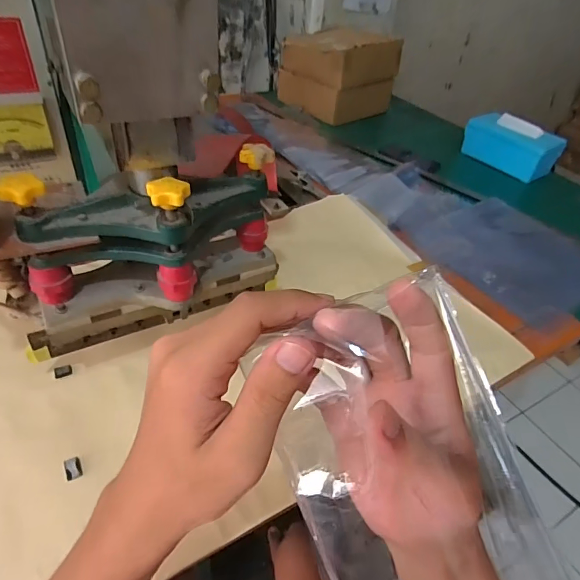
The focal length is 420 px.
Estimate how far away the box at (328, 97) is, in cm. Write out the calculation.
Endpoints: (277, 94), (389, 105)
Actual size: about 37.3 cm
Apparent size = sqrt((389 - 277)^2 + (105 - 94)^2) = 113 px
Distance from the camera = focal length * actual size / apparent size = 420 * 37.3 / 113 = 138.6 cm
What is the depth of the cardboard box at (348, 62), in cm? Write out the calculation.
Endpoints: (281, 49), (399, 69)
Actual size: about 37.5 cm
Apparent size = sqrt((399 - 281)^2 + (69 - 49)^2) = 120 px
Distance from the camera = focal length * actual size / apparent size = 420 * 37.5 / 120 = 131.2 cm
